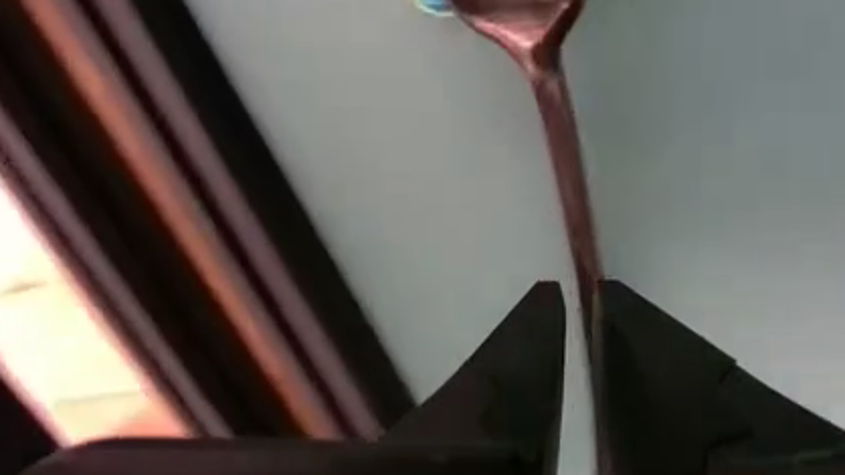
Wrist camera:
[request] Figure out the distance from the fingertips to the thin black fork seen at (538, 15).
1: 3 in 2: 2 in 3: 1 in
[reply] 2: 2 in
